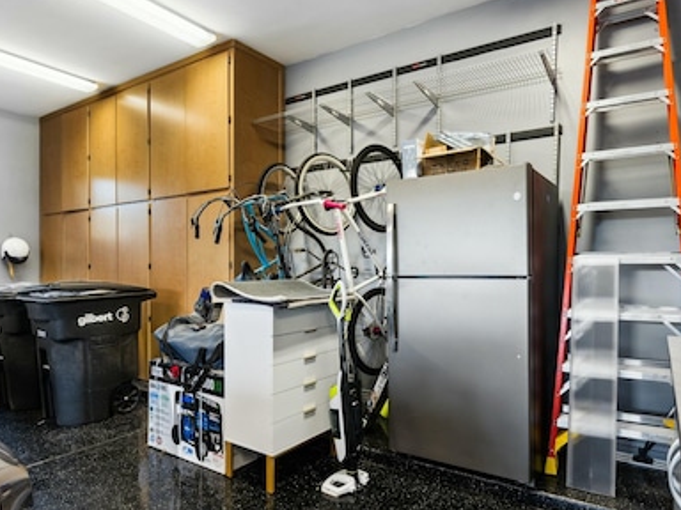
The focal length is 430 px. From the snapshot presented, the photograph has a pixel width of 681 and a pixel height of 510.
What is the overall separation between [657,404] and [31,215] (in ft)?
21.4

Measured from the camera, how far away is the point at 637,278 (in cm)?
227

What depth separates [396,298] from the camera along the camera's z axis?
2407mm

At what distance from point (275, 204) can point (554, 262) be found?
6.09ft

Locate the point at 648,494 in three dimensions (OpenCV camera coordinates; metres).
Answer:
(1.44, 1.12, 1.84)

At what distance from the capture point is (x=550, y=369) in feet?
7.87

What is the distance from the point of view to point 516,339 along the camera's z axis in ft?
6.61

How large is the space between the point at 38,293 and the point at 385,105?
9.33 ft

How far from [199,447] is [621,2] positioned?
3.41m

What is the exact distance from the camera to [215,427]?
2.41 metres

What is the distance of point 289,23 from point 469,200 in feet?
6.93

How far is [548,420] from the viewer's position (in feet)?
7.57

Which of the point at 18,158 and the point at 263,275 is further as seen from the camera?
the point at 18,158

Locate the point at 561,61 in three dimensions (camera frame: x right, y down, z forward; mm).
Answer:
(1390, -1206, 2612)

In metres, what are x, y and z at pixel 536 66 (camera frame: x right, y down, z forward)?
(1.26, -1.20, 2.67)

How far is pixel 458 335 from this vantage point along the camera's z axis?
218 cm

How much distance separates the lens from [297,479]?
2269mm

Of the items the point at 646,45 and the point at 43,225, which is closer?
the point at 646,45

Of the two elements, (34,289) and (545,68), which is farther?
(34,289)

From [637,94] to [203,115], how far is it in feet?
10.5

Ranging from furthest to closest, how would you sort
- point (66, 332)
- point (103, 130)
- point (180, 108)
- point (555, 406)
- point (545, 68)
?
point (103, 130) → point (180, 108) → point (66, 332) → point (545, 68) → point (555, 406)

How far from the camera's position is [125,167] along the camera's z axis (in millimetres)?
4514

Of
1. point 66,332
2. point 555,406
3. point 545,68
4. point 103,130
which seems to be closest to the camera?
point 555,406
